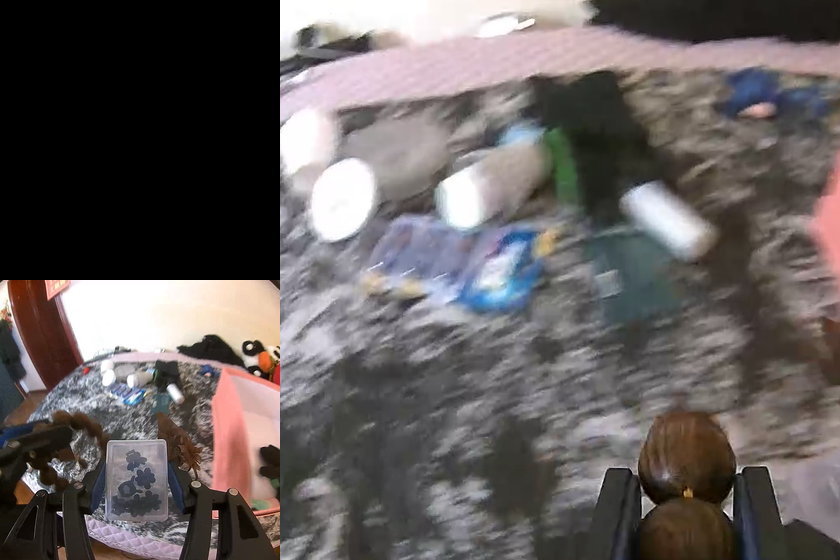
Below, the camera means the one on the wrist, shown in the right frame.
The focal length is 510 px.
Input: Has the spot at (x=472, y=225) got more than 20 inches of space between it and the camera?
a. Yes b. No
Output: b
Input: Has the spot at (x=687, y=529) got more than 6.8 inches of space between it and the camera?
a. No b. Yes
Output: a
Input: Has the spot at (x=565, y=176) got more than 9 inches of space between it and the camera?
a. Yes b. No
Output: a
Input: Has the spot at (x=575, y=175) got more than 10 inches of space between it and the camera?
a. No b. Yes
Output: b
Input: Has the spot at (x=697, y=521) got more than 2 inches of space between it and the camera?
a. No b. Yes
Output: b
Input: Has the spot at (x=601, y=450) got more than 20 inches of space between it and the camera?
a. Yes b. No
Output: b
